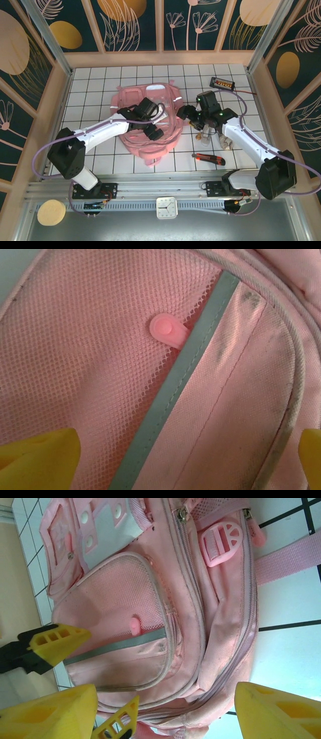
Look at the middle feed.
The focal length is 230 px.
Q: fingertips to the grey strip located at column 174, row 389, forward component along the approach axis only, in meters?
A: 0.019 m
